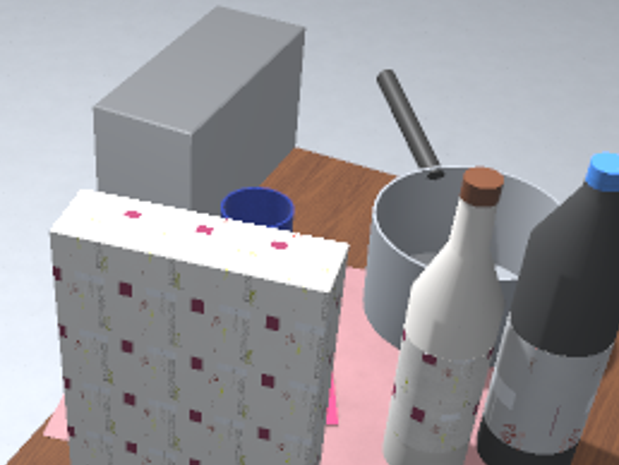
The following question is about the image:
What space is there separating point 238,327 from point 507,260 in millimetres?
569

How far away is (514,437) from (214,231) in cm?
37.5

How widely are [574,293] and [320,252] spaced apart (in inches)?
9.36

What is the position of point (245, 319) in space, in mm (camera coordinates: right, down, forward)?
(-43, 60, 762)

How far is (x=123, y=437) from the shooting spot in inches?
34.03

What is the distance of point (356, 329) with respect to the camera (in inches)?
46.31

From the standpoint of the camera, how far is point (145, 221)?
30.69 inches

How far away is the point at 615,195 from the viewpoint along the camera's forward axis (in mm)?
873

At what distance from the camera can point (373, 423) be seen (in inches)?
41.92

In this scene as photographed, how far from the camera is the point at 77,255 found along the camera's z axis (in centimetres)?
76.9

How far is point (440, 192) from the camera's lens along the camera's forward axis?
4.087 feet

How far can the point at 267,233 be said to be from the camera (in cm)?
77.8

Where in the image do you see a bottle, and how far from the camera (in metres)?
(562, 327), 0.913 metres

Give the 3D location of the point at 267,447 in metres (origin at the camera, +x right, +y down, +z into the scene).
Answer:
(-0.031, 0.161, 0.827)

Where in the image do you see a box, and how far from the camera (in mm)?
(195, 375), 804 mm
